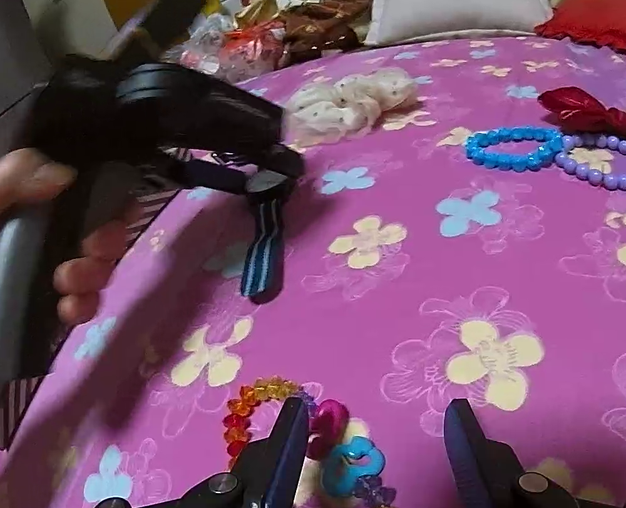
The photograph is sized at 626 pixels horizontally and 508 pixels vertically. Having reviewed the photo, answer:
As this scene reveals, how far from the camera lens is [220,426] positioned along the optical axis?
150 millimetres

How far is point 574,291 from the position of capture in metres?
0.136

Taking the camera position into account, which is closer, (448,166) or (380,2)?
(448,166)

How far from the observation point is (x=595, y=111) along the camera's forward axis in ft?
0.673

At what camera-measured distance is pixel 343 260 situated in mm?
202

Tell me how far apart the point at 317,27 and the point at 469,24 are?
33.8 cm

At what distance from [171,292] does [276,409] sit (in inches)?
5.00

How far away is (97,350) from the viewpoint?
22.8cm

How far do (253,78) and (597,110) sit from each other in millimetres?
660

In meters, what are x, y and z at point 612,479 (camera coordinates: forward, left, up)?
(0.078, -0.093, -0.068)

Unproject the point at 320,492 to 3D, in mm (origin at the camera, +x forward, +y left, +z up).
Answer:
(115, 0, -81)

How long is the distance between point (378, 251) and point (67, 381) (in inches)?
8.77

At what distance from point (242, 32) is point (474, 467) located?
1.090 meters

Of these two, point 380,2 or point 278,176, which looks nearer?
point 278,176

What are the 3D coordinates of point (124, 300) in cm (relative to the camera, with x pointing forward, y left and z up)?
(25.8, 13.9, -2.9)

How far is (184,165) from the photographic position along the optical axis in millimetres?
251

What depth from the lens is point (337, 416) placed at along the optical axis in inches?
5.18

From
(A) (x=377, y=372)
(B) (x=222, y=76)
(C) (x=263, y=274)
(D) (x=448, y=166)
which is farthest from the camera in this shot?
(B) (x=222, y=76)

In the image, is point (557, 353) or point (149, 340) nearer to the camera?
point (557, 353)

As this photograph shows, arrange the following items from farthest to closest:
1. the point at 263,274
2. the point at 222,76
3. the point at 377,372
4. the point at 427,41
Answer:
1. the point at 222,76
2. the point at 427,41
3. the point at 263,274
4. the point at 377,372

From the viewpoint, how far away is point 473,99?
1.033ft

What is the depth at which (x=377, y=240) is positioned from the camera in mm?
204
